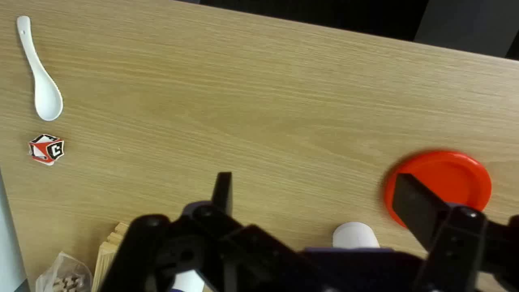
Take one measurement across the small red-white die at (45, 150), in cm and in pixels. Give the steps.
Actual size ≈ 4.4 cm
Edges: (41, 162), (51, 135)
Apparent size = √((51 - 41)² + (162 - 135)²) = 29 px
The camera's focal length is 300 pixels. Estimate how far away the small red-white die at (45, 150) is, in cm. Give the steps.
Distance from the camera = focal length × actual size / apparent size = 300 × 4.4 / 29 = 45.5 cm
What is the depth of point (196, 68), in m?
0.40
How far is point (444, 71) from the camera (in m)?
0.36
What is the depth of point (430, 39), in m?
0.49
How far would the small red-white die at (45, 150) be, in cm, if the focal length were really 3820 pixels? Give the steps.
Distance from the camera = focal length × actual size / apparent size = 3820 × 4.4 / 29 = 579.6 cm
